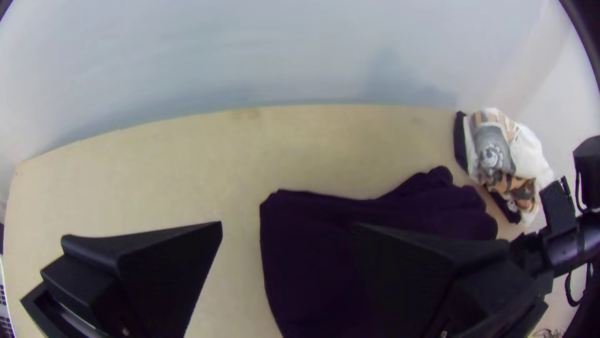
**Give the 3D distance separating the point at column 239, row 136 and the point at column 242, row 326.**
Looks like 8.8 inches.

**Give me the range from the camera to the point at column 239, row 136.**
Somewhere near 10.8 inches.

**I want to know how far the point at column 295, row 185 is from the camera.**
9.9 inches.

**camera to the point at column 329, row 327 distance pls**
Roughly 6.7 inches.

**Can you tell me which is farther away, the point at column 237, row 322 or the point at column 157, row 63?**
The point at column 157, row 63 is more distant.

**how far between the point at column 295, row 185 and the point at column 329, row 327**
Best guess: 6.4 inches.

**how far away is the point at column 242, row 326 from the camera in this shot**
Approximately 6.7 inches.

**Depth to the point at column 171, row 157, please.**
Maybe 9.8 inches.

